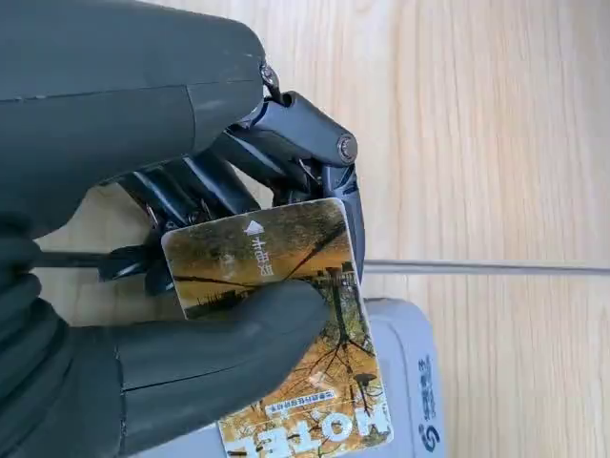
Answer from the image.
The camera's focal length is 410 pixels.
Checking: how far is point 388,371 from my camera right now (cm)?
approx. 14.8 centimetres

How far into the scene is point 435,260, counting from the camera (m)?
approx. 0.187 metres

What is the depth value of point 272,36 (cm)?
approx. 17.3 centimetres

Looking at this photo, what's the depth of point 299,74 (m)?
approx. 0.175 metres

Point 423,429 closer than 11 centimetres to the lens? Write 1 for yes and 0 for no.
0

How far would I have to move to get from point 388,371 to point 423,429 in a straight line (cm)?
approx. 2.7 centimetres

